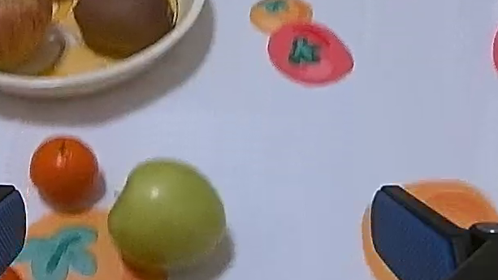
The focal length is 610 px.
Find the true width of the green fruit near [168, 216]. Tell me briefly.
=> For the green fruit near [168, 216], the width is 5.1 cm.
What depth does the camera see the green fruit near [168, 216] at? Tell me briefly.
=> From where the picture was taken, the green fruit near [168, 216] is about 26.9 cm away.
